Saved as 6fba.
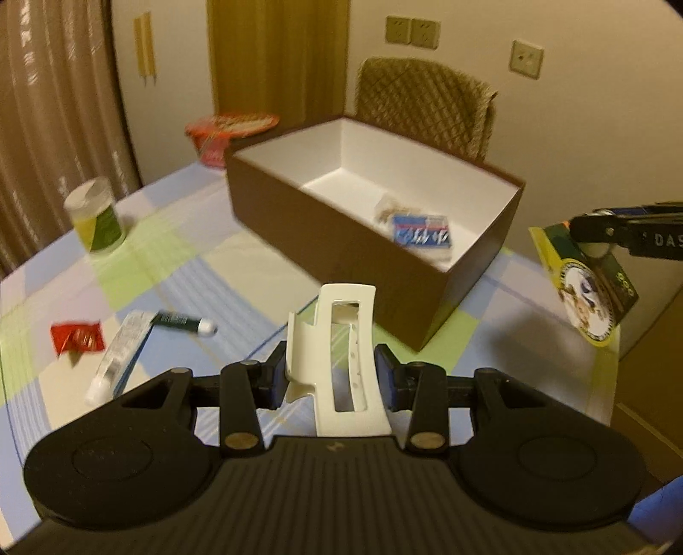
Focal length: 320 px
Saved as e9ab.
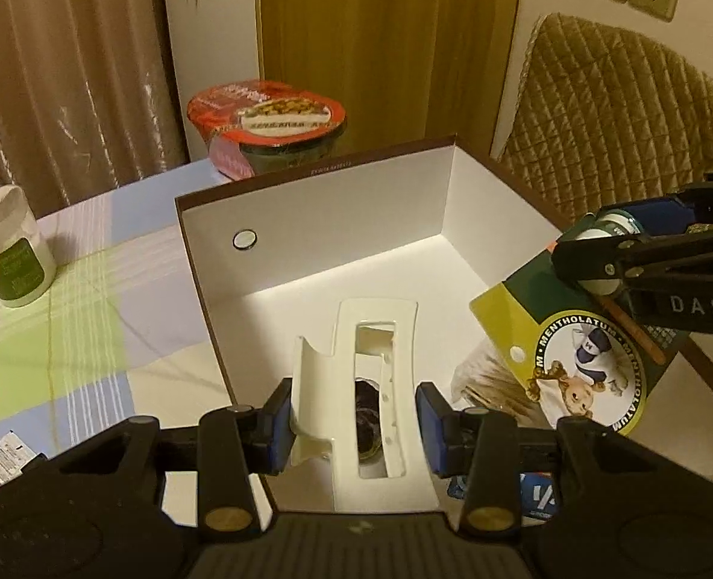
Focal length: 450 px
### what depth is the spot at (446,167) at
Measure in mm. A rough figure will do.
Approximately 388 millimetres.

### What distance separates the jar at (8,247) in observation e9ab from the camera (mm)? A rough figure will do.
Approximately 326 millimetres.

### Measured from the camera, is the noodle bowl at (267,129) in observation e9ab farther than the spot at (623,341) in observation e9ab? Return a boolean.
True

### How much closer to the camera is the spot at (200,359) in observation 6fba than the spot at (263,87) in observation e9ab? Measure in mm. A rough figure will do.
198 millimetres.

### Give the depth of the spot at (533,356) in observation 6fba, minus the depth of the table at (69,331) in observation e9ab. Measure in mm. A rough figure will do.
-49 millimetres.

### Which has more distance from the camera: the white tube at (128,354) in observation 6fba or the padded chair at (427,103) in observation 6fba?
The padded chair.

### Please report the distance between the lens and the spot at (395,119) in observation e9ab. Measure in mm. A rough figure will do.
Approximately 722 millimetres.

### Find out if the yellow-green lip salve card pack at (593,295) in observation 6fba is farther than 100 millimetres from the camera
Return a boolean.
True

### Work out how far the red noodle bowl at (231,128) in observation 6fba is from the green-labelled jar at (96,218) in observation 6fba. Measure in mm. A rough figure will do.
Approximately 291 millimetres.

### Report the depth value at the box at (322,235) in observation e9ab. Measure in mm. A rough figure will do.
Approximately 378 millimetres.

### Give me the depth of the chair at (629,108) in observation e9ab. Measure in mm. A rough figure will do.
Approximately 537 millimetres.

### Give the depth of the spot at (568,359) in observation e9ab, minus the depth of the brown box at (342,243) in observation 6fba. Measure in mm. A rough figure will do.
-133 millimetres.

